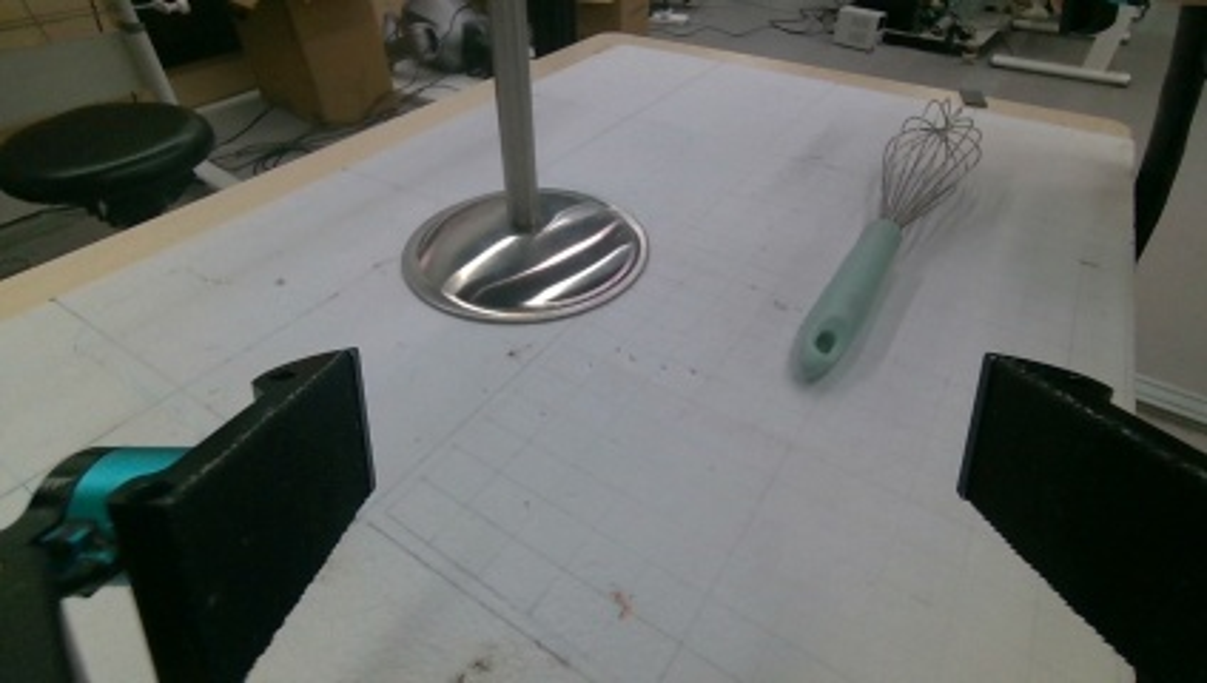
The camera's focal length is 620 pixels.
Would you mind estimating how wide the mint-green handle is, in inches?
1 in.
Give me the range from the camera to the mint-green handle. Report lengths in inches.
12 in.
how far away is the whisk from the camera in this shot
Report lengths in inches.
19 in.
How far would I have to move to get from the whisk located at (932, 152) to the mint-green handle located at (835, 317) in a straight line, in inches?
11 in.
